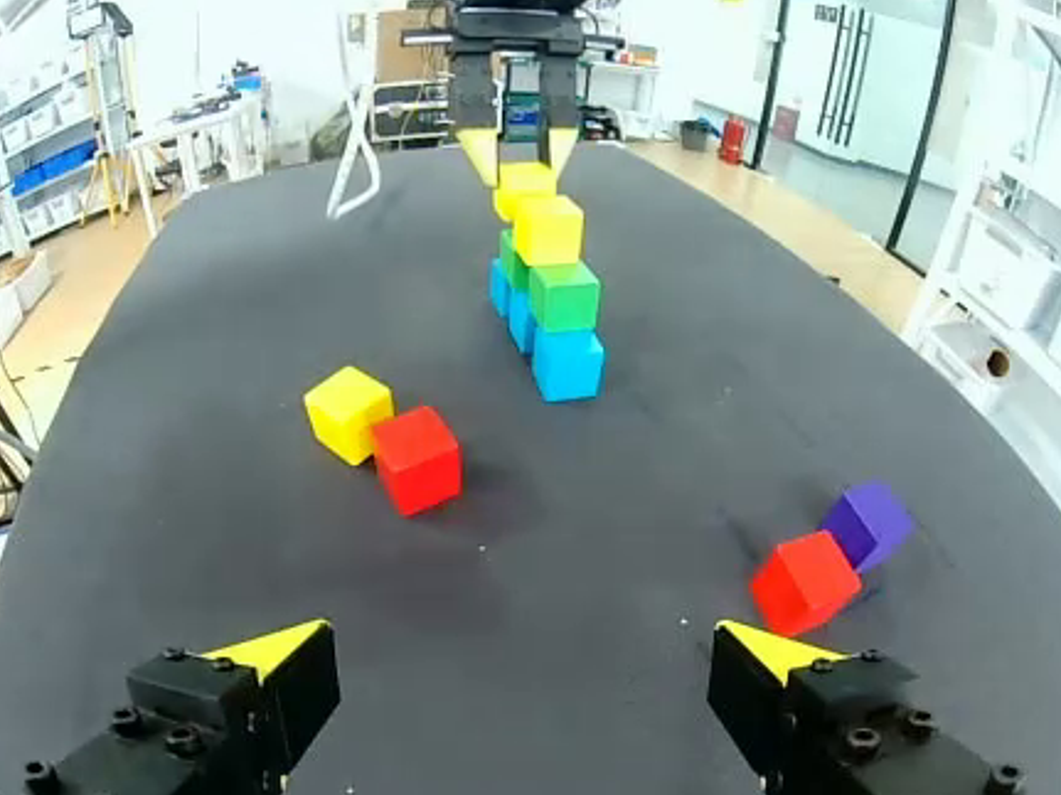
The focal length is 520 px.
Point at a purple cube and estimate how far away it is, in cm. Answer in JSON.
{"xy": [867, 520], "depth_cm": 19.6}
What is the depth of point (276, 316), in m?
0.324
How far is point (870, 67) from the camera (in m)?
2.203
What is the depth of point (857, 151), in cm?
262.5
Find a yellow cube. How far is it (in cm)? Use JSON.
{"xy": [545, 220], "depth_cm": 24.9}
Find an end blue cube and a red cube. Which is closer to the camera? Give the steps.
End blue cube: at (567, 360), depth ≈ 26.5 cm
Red cube: at (414, 446), depth ≈ 20.7 cm
Comparison: 20.7 < 26.5
Answer: red cube
